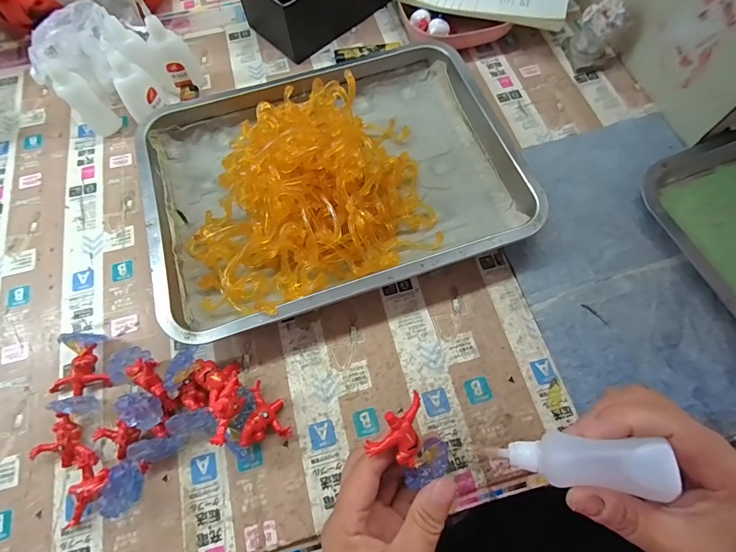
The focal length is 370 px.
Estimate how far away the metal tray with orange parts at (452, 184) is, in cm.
34.8
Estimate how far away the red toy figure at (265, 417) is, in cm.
29.6
